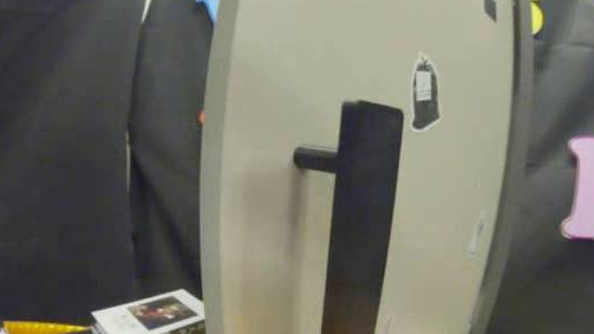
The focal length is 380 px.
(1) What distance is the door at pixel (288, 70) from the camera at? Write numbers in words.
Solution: five inches
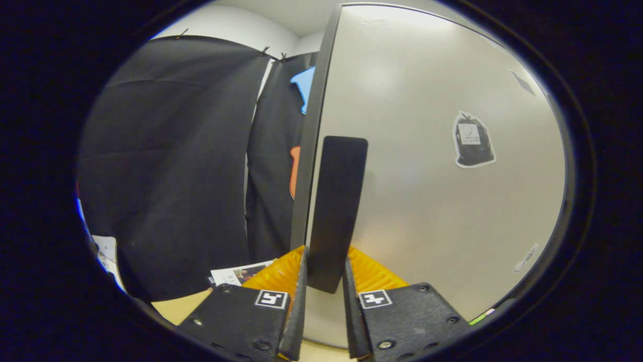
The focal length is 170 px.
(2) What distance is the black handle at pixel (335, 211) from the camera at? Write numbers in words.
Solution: four inches
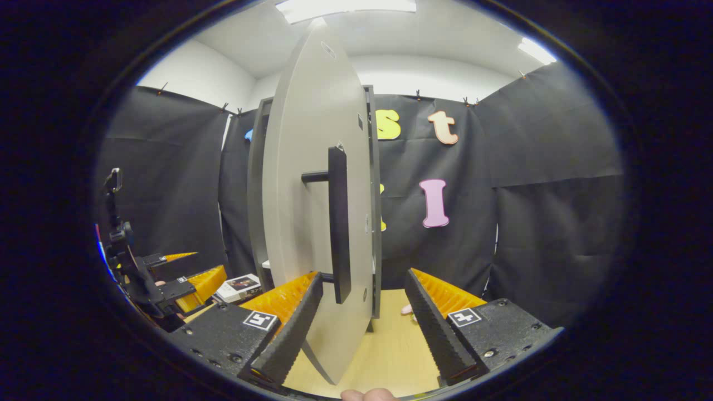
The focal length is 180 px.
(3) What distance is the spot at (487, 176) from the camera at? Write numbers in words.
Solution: thirty-four inches
